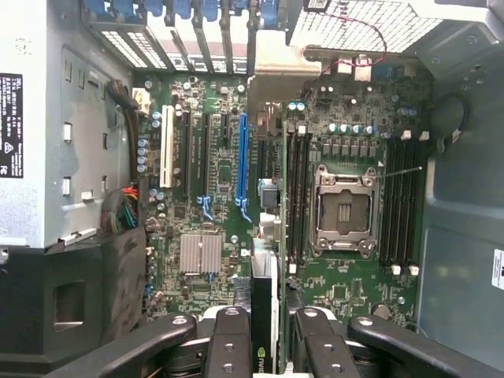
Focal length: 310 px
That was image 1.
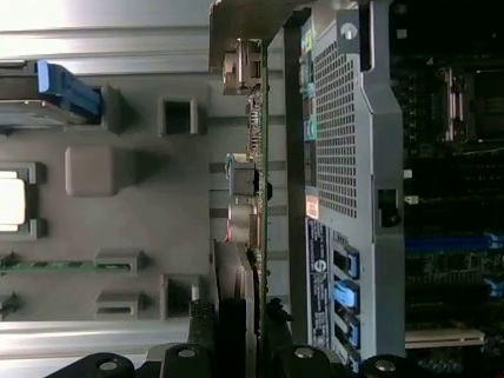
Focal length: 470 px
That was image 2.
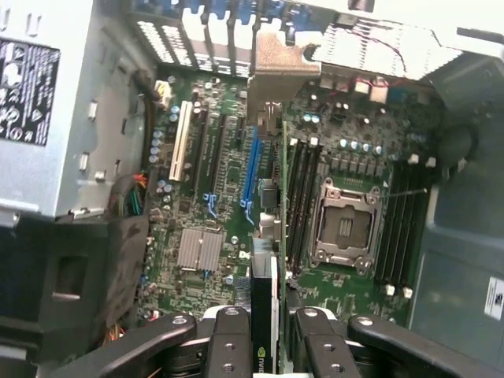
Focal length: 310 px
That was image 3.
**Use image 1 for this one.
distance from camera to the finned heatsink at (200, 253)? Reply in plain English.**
0.339 m, roughly.

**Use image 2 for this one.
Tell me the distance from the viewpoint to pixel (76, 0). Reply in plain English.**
Its depth is about 0.384 m.

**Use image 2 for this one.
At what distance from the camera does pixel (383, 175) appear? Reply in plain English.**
Close to 0.247 m.

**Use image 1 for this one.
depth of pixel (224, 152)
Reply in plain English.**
It's about 0.340 m away.

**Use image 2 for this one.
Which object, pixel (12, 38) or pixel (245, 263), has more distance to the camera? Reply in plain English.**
That would be pixel (12, 38).

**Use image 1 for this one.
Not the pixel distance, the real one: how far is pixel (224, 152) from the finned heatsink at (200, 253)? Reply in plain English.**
roughly 0.113 m

